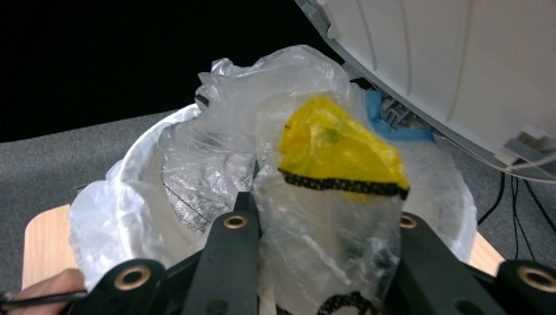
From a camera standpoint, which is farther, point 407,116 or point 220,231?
point 407,116

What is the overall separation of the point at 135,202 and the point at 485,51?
182mm

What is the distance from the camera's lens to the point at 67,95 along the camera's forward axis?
101.5cm

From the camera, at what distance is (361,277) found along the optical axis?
6.5 cm

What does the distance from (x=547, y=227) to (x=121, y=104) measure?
5.950 ft

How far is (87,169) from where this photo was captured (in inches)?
46.08

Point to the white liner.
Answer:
(158,177)

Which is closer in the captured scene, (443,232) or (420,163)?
(443,232)

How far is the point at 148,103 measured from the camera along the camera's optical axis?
3.760 feet

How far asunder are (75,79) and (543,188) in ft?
6.55

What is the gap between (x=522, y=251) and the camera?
1.11 metres

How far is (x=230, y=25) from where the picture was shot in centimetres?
98.9

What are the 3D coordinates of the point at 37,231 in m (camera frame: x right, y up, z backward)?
(-0.328, -0.101, -0.387)

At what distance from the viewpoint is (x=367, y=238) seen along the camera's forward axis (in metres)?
0.07

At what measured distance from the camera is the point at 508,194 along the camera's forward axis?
1274mm

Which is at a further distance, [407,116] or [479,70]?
[407,116]

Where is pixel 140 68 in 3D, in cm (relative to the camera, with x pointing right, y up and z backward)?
(-48.7, 32.1, -101.6)

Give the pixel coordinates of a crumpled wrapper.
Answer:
(331, 197)

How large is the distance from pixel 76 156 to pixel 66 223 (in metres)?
0.99
